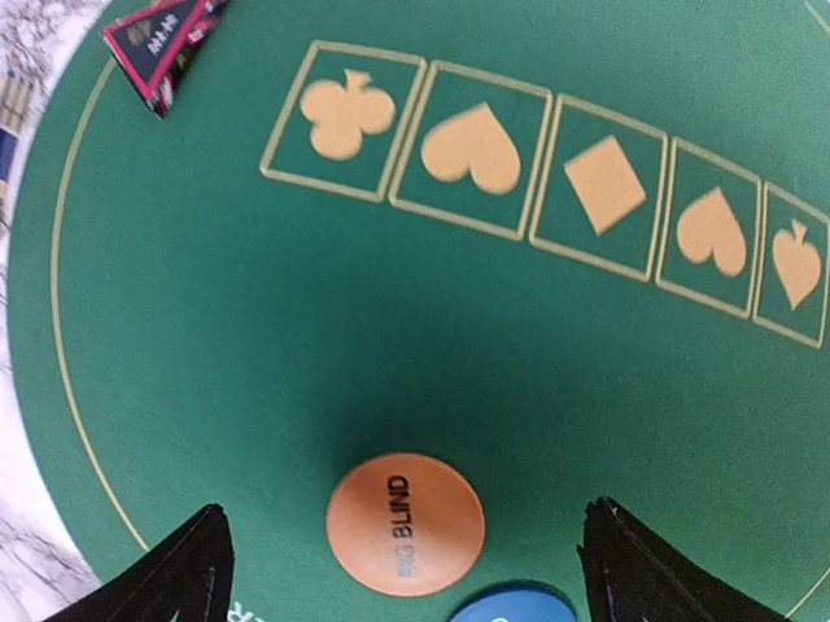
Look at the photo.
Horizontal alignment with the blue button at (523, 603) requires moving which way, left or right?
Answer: In the photo, the blue button at (523, 603) is found to the right of the gripper.
